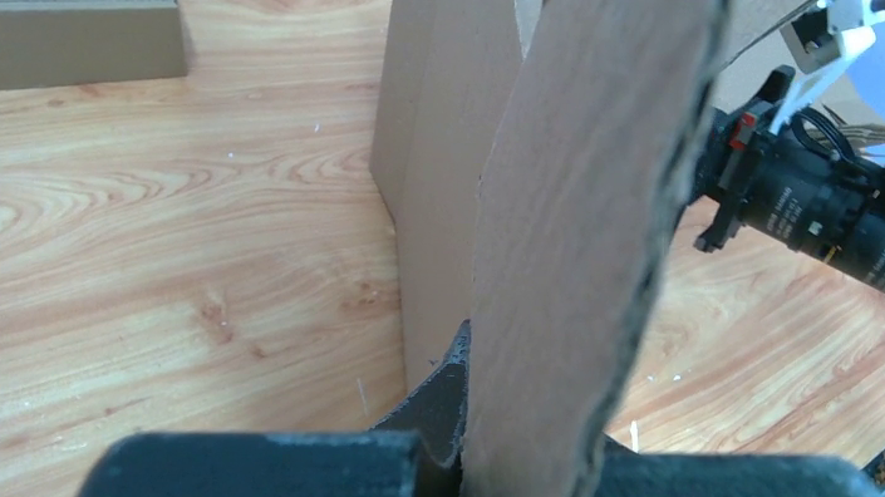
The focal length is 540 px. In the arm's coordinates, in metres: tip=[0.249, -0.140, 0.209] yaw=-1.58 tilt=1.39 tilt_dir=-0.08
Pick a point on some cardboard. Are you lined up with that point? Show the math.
Cardboard: at (59, 24)
Spot straight below the gripper: (365, 449)
Offset right in the picture ≈ -0.206 m
Offset up in the picture ≈ 0.209 m
Picture right, in the arm's axes = (cos(yaw), sin(yaw)) = (cos(-1.58), sin(-1.58)) = (-0.009, -1.000)
Picture up, in the arm's axes = (-sin(yaw), cos(yaw)) = (1.000, -0.009)
Move = offset right × picture right + offset up × picture up = -0.206 × (-0.009, -1.000) + 0.209 × (1.000, -0.009) = (0.211, 0.204) m
Goal = tip + move = (0.249, -0.140) + (0.211, 0.204) = (0.460, 0.064) m
Length of the move = √(0.211² + 0.204²) = 0.293 m
Lined up (within 0.02 m)? 0.293 ≥ 0.02, so no
